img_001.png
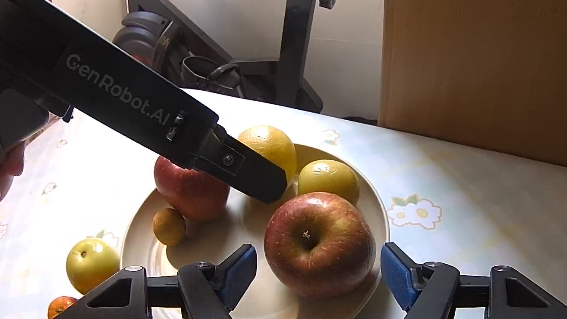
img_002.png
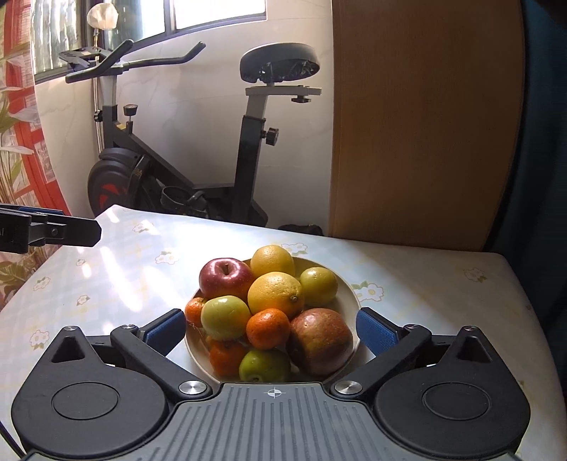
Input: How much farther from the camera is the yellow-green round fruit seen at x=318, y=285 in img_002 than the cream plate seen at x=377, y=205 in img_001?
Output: 7.3 centimeters.
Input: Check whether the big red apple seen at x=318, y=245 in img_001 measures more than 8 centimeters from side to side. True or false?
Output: False.
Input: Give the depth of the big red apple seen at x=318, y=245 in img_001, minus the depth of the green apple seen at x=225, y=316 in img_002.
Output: -8.9 centimeters.
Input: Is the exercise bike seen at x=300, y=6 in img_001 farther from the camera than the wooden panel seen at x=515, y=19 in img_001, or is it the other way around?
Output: The exercise bike.
